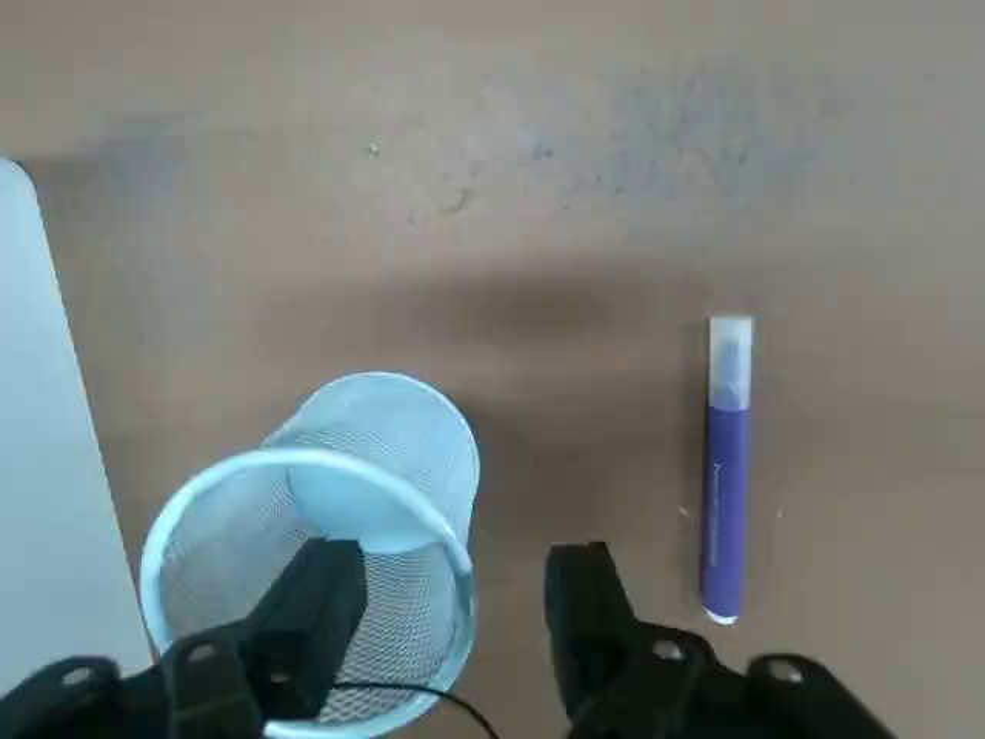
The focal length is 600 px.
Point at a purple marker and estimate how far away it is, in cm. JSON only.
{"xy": [730, 331], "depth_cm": 22.8}
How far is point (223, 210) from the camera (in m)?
0.225
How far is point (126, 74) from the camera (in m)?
0.214
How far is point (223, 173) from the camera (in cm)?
22.2
